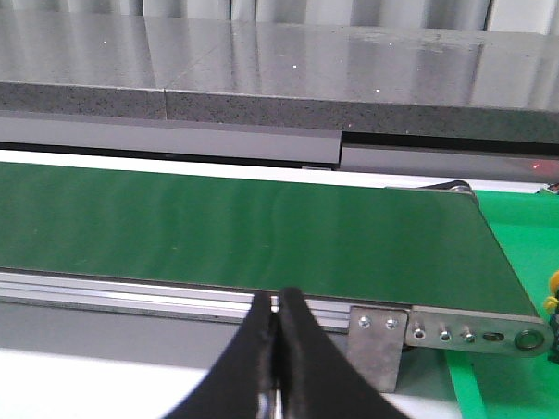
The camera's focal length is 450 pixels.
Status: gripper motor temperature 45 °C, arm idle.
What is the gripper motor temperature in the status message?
The gripper motor temperature is 45 °C.
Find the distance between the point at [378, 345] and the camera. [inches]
around 11.2 in
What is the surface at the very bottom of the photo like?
It is a plain, bright white surface.
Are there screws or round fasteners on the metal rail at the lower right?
Yes, several round fasteners are visible on it.
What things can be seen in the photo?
A green panel with metal rails, a grey stone-like ledge, a dark gripper tip, and a bright green area at the right
